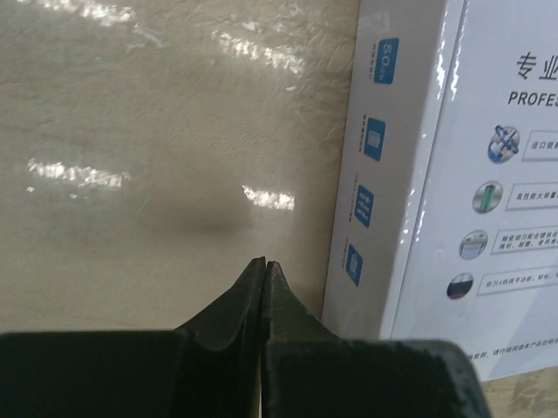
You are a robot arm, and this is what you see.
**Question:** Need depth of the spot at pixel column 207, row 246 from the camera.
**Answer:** 172 millimeters

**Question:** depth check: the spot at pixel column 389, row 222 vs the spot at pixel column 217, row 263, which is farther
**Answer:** the spot at pixel column 217, row 263

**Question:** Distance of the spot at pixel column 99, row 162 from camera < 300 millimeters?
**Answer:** yes

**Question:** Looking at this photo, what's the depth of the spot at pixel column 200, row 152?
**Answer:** 153 millimeters

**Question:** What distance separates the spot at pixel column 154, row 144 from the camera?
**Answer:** 147 millimeters

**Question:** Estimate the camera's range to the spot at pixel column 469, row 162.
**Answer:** 119 millimeters

